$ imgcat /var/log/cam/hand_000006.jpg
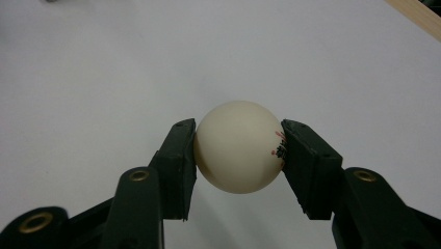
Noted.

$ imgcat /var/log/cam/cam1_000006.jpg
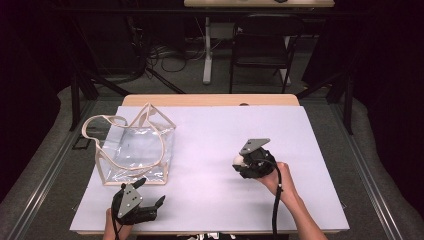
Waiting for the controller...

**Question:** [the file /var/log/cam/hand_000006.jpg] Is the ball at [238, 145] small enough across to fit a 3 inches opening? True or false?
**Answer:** True.

